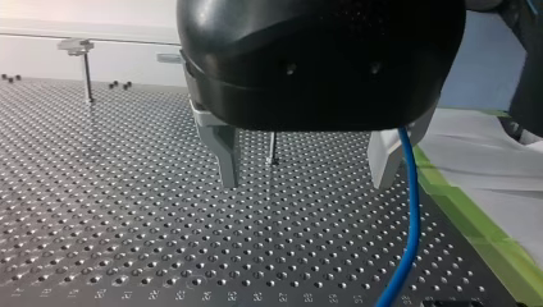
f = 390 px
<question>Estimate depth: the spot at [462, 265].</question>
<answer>36.0 cm</answer>
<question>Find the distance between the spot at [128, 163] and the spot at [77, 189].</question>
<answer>8.5 cm</answer>
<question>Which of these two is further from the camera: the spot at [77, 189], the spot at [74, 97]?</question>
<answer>the spot at [74, 97]</answer>
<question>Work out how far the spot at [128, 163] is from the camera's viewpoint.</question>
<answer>51.0 cm</answer>
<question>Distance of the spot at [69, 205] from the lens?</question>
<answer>40.7 cm</answer>
